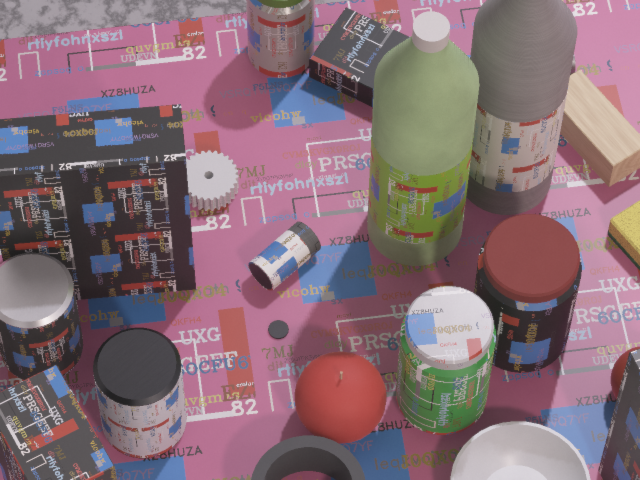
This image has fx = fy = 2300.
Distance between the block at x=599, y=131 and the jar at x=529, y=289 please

0.26 m

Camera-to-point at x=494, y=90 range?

1.97 m

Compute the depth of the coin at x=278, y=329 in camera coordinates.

2.07 m

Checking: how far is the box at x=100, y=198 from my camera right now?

1.94 m

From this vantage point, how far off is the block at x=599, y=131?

2.13 m

